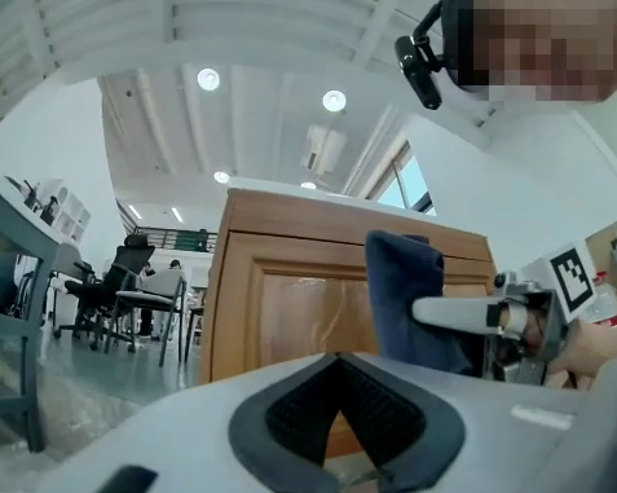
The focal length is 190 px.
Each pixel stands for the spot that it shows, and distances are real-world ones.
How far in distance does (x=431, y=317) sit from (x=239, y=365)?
207mm

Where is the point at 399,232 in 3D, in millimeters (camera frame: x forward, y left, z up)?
(312, -155, 26)

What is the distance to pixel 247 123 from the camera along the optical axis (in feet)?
17.808

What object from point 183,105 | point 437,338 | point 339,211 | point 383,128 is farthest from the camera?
point 183,105

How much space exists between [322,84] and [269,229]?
542.8cm

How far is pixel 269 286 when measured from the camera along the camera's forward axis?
241mm

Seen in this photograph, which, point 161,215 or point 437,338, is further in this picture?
point 161,215

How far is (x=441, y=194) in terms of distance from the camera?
2.775m

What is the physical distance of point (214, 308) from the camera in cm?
21.5

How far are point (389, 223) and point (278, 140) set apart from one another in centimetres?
665.9

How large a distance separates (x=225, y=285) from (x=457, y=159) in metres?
3.576

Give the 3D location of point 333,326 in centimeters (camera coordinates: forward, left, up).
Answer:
(23.4, -3.0, -10.3)

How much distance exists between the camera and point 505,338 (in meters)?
0.109

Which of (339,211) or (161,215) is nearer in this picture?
(339,211)

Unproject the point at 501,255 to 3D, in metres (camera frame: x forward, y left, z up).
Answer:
(1.710, -2.327, -0.075)

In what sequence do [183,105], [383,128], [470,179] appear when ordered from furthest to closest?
[183,105]
[383,128]
[470,179]

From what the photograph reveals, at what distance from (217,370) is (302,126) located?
20.302 ft

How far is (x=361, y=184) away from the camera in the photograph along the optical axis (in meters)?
5.870

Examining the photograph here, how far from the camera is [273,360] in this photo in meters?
0.205

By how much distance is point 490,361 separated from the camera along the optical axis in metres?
0.119

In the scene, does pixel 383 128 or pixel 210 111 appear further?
pixel 210 111

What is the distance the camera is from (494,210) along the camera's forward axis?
5.990 ft

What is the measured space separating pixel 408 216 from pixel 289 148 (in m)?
6.508
